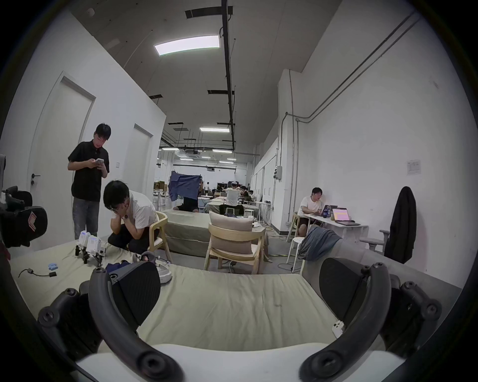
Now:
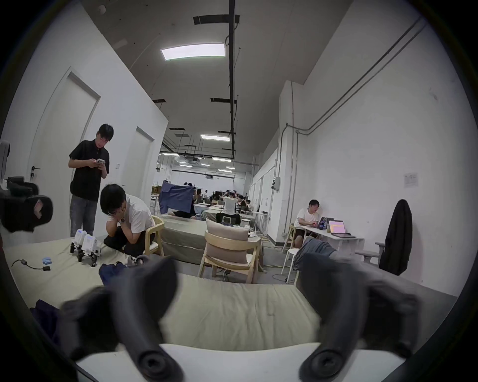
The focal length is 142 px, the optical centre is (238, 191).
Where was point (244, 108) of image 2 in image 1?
[242, 98]
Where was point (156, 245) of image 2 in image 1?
[160, 240]
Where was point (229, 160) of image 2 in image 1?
[230, 152]
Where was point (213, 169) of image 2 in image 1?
[214, 161]
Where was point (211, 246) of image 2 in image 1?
[216, 238]
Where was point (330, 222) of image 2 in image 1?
[334, 210]
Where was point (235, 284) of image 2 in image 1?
[241, 276]
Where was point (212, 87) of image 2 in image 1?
[209, 79]
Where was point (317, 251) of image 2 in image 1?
[323, 239]
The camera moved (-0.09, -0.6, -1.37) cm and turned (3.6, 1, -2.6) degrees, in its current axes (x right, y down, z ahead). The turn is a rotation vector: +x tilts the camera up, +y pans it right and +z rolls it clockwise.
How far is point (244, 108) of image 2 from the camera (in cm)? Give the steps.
Match in image 1: (242, 98)
Lens distortion: too large to triangulate
Depth by eye ≈ 586.3 cm
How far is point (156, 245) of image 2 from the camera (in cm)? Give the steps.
Match in image 1: (160, 240)
Lens distortion: too large to triangulate
Depth by eye ≈ 125.2 cm
